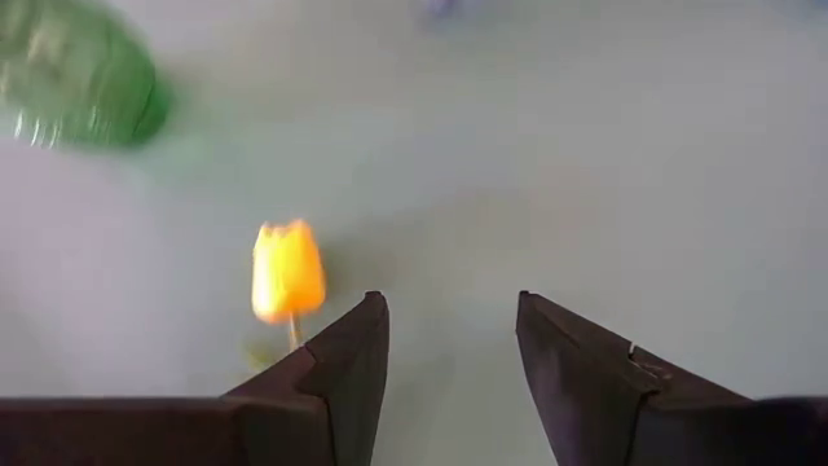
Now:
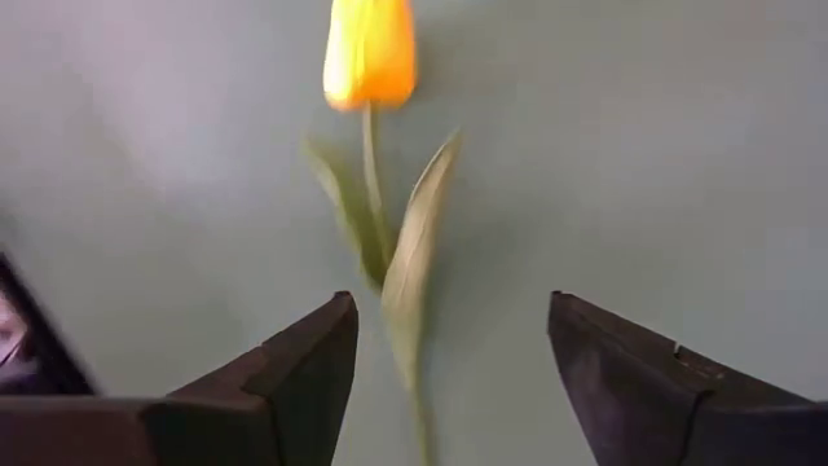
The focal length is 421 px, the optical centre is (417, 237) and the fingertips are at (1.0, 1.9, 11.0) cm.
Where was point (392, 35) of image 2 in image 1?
[303, 264]
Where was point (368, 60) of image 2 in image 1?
[287, 286]
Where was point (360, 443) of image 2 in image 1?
out of view
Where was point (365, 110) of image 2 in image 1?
[289, 319]
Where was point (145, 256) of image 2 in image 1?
out of view
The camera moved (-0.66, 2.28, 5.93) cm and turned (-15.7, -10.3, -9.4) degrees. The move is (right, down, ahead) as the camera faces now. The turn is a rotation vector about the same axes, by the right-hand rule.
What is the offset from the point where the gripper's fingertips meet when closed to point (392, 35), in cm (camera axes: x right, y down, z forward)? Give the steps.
In image 1: (303, 264)
Lens distortion: small
Without the rotation = (303, 264) rotated by (15.7, 10.3, 9.4) degrees = (386, 136)
Disparity in y = 136 - 35 = 101 px
Pixels from centre = 136 - 237 = -101 px
Depth = (focal length * move down - pixels from centre * move ahead) / disparity = (421 * 2.28 - (-101) * 5.93) / 101 = (959.88 - (-598.93)) / 101 = 1558.81 / 101 = 15.4 cm
Right of the camera = (x - centre x) * depth / focal length = (392 - 417) * 15.4 / 421 = -0.9 cm
Down from the camera = (y - centre y) * depth / focal length = (35 - 237) * 15.4 / 421 = -7.4 cm
From the fingertips = (right, down, depth) - fingertips = (-0.9, -7.4, 15.4) - (1.0, 1.9, 11.0) = (-1.9, -9.3, 4.4) cm
Would the fingertips close on that exact spot? no
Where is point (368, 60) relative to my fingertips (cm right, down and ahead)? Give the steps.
In image 1: (287, 286)
Lens distortion: small
Without the rotation = (287, 286) rotated by (15.7, 10.3, 9.4) degrees = (369, 155)
Disparity in y = 155 - 60 = 95 px
Pixels from centre = 155 - 237 = -82 px
Depth = (focal length * move down - pixels from centre * move ahead) / disparity = (421 * 2.28 - (-82) * 5.93) / 95 = (959.88 - (-486.26)) / 95 = 1446.14 / 95 = 15.2 cm
Right of the camera = (x - centre x) * depth / focal length = (368 - 417) * 15.2 / 421 = -1.8 cm
Down from the camera = (y - centre y) * depth / focal length = (60 - 237) * 15.2 / 421 = -6.4 cm
From the fingertips = (right, down, depth) - fingertips = (-1.8, -6.4, 15.2) - (1.0, 1.9, 11.0) = (-2.8, -8.3, 4.2) cm
Would the fingertips close on that exact spot? no
